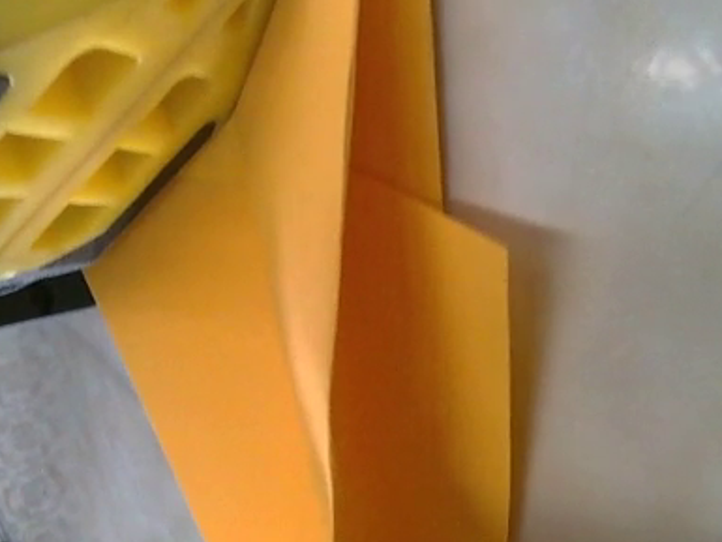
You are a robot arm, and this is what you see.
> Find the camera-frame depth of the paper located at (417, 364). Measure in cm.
Looks like 8.6 cm.
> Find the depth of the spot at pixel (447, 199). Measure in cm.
Looks like 8.1 cm.
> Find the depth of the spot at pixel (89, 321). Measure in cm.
Looks like 19.4 cm.
